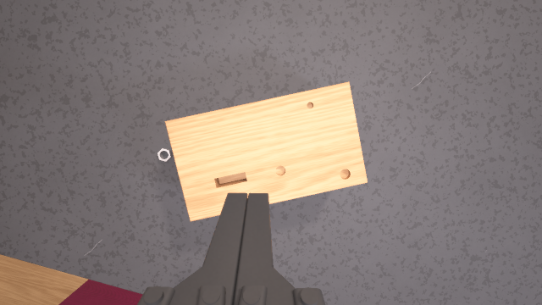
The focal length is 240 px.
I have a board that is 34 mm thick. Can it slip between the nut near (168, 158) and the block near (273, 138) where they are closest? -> Nope.
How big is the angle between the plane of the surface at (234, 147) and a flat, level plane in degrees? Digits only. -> 0
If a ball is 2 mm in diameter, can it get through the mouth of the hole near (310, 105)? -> Yep.
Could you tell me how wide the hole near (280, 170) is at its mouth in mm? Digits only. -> 6
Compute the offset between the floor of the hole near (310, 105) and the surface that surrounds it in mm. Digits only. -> 3
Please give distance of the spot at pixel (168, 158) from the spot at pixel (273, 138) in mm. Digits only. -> 98
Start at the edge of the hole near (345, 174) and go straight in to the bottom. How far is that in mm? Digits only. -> 3
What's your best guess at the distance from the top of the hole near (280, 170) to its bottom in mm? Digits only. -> 3
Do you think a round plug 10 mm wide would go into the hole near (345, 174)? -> Nope.
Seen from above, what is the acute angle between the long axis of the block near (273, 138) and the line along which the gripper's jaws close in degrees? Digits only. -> 13
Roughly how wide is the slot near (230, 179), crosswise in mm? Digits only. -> 6
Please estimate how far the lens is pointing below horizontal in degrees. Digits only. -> 85
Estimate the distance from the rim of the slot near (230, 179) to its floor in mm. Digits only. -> 12
